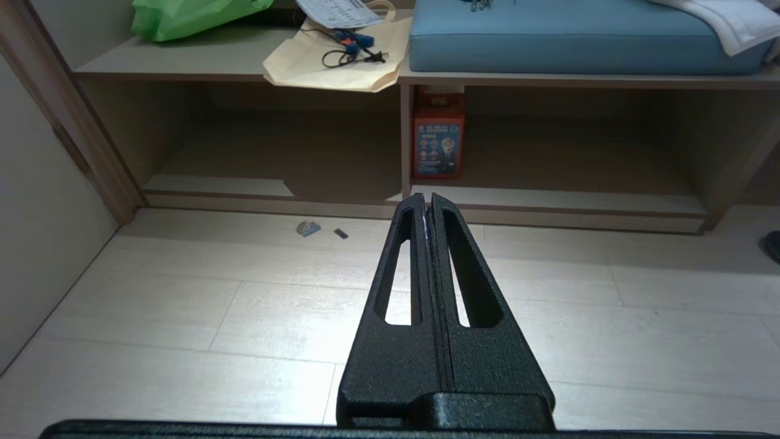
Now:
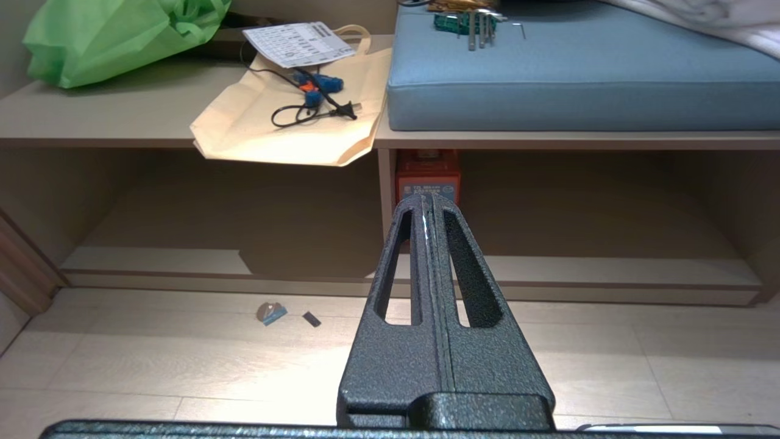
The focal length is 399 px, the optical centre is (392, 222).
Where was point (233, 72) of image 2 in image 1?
[286, 32]
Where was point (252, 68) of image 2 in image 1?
[303, 29]
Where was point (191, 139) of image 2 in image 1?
[262, 74]
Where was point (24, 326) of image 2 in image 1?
[116, 231]
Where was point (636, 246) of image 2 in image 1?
[608, 184]
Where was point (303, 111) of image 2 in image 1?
[345, 56]
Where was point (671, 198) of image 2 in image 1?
[643, 151]
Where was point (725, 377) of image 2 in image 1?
[670, 280]
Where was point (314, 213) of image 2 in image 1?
[343, 155]
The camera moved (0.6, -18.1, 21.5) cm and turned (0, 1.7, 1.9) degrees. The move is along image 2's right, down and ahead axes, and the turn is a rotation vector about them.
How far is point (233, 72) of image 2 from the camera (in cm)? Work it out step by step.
In image 1: (286, 32)
Lens distortion: small
With the camera's turn undone = (286, 32) rotated by (0, -1.7, -1.9) degrees = (267, 34)
Parallax in y = 34 - 72 = -38 px
Pixels from centre = 34 - 222 = -188 px
Depth = (focal length * move down - pixels from centre * move ahead) / parallax = (399 * (-18.1) - (-188) * 21.5) / (-38) = (-7221.9 - (-4042)) / (-38) = -3179.9 / (-38) = 83.7 cm
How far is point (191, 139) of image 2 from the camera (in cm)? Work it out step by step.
In image 1: (262, 74)
Lens distortion: small
With the camera's turn undone = (262, 74) rotated by (0, -1.7, -1.9) degrees = (244, 77)
Parallax in y = 77 - 139 = -62 px
Pixels from centre = 77 - 222 = -145 px
Depth = (focal length * move down - pixels from centre * move ahead) / parallax = (399 * (-18.1) - (-145) * 21.5) / (-62) = (-7221.9 - (-3117.5)) / (-62) = -4104.4 / (-62) = 66.2 cm
